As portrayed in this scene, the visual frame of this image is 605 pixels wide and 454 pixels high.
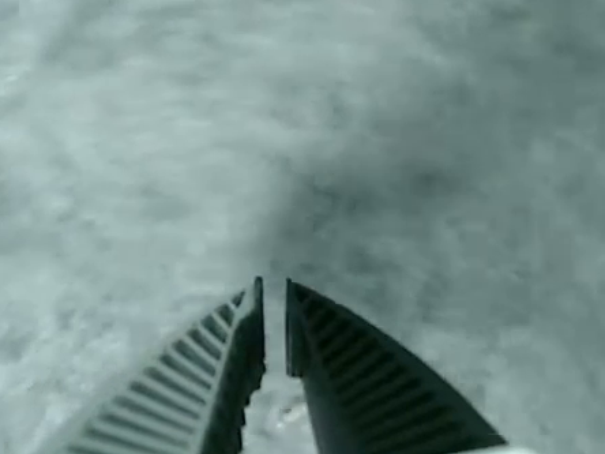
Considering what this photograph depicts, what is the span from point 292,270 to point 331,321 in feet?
0.086

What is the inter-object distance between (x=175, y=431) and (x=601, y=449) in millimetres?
100

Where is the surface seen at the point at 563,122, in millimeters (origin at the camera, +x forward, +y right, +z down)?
(122, 53, -21)

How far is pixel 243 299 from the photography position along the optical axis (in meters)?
0.114

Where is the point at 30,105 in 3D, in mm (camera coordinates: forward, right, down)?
(127, -55, -25)

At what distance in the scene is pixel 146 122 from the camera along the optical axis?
12.6 cm

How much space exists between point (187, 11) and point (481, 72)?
60 millimetres

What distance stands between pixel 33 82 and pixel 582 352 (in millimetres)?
128

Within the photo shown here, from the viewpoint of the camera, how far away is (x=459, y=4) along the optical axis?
0.119 m

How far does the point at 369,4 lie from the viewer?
0.393ft

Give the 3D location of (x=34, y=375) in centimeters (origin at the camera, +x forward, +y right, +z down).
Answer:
(13.9, -5.8, 3.2)

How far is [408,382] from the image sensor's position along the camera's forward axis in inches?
3.58

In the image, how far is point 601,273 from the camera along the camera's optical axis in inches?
5.05

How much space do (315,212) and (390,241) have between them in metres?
0.017

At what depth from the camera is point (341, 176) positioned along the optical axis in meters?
0.127

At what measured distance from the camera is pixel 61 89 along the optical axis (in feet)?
0.413

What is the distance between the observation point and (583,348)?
0.433 ft

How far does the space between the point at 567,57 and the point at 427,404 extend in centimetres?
7.6
